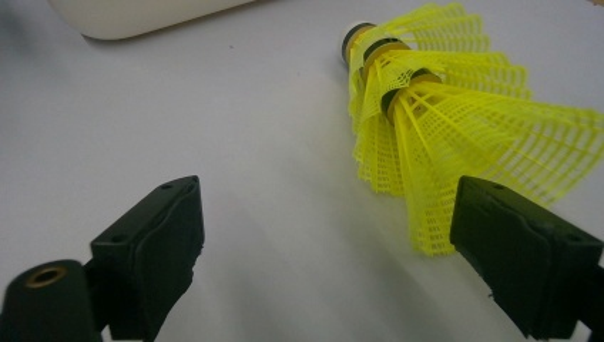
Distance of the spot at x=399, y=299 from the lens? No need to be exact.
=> 4 inches
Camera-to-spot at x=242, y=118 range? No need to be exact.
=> 6 inches
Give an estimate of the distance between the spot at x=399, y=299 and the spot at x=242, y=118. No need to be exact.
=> 4 inches
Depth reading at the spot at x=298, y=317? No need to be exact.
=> 4 inches
